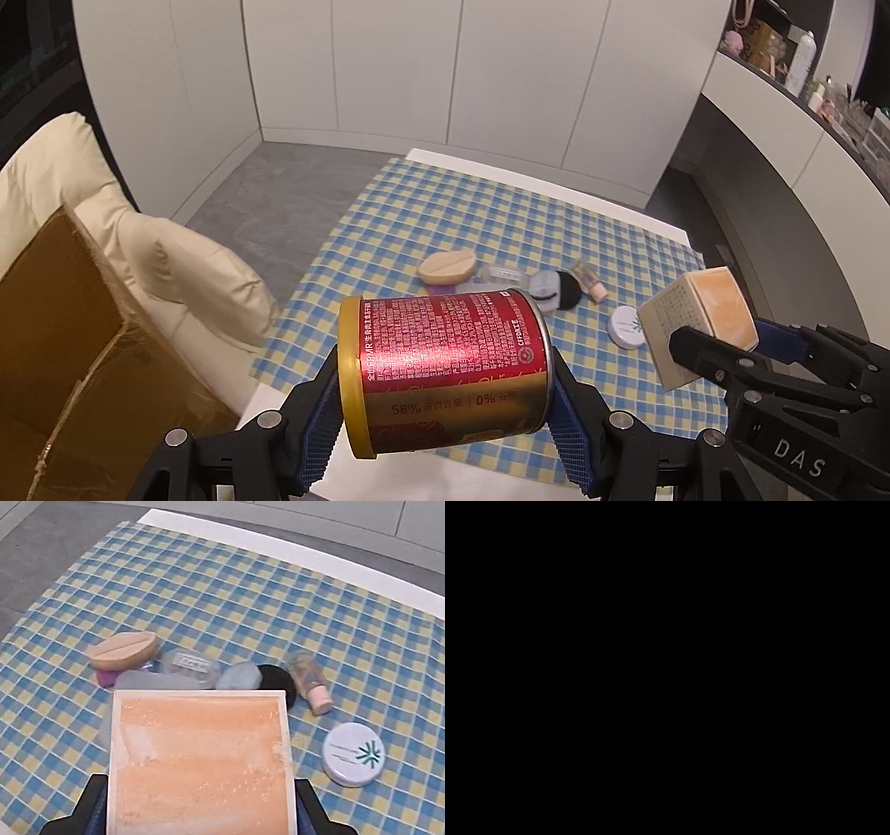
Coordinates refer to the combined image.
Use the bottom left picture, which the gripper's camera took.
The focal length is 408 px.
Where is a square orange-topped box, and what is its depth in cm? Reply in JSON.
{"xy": [200, 777], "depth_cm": 10.4}
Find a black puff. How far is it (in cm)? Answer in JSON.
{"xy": [274, 678], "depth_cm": 37.7}
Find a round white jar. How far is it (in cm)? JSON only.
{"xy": [354, 752], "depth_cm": 32.6}
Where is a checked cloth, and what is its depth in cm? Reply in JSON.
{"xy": [425, 674], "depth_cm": 38.3}
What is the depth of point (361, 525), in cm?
113.9
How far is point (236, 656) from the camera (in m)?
0.41
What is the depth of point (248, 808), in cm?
10.0
